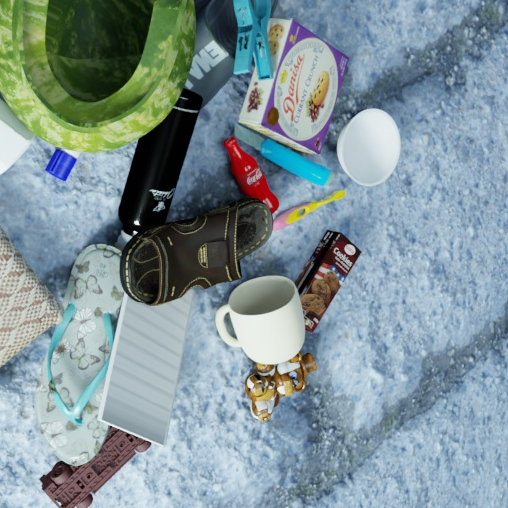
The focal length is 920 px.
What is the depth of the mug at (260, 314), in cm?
125.2
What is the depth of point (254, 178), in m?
1.215
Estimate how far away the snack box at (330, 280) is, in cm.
132.7
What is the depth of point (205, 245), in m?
1.102
